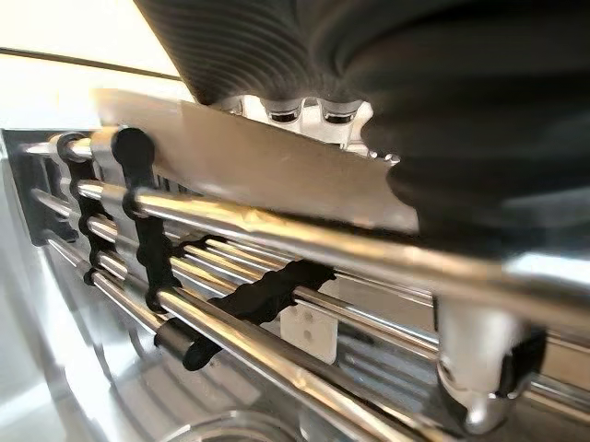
Determine whether the spot at 294,68 or the spot at 533,251 is closer to the camera.
the spot at 533,251
which one closer to camera, the spot at 540,243 or the spot at 230,128?
the spot at 540,243
Does the spot at 321,80 or the spot at 344,22 sit farther from the camera?
the spot at 321,80
